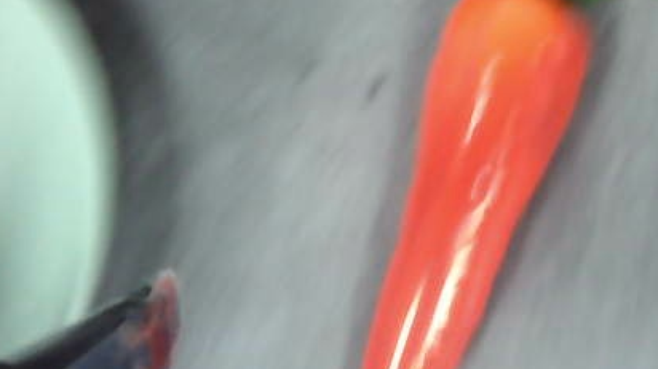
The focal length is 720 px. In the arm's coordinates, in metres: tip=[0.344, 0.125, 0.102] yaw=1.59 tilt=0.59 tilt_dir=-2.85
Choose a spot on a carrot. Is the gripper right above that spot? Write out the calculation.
Carrot: at (478, 195)
Where the gripper would land: (472, 299)
Offset right in the image ~ 0.003 m
Offset up in the image ~ 0.028 m
Image right, in the arm's axes = (cos(yaw), sin(yaw)) = (cos(1.59), sin(1.59)) = (-0.019, 1.000)
Image up, in the arm's axes = (-sin(yaw), cos(yaw)) = (-1.000, -0.019)
Move = offset right * image right + offset up * image up = 0.003 * (-0.019, 1.000) + 0.028 * (-1.000, -0.019) = (-0.028, 0.002) m
Target = tip + move = (0.344, 0.125) + (-0.028, 0.002) = (0.316, 0.127) m
Distance to move = sqrt((-0.028)**2 + 0.002**2) = 0.028 m
Lined up (within 0.02 m)? 0.028 >= 0.02, so no
